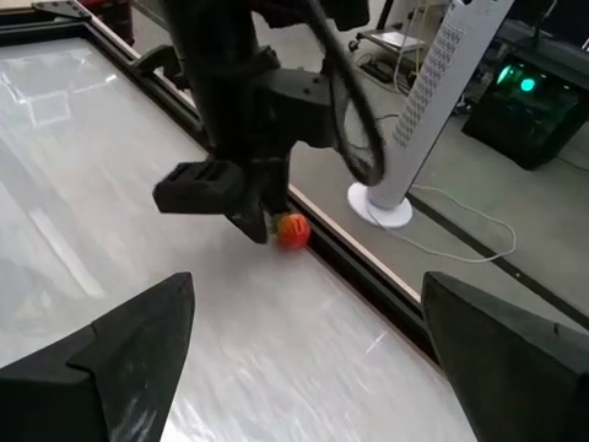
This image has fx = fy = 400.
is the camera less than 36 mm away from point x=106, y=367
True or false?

False.

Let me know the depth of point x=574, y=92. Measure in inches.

I'd say 84.6 in.

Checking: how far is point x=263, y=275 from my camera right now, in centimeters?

Maybe 33.2 cm.

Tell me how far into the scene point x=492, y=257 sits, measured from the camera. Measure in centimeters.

Approximately 177.4 cm.

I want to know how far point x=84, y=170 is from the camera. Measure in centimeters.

37.0 cm from the camera.

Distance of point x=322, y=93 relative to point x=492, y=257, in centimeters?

Looks like 173.9 cm.

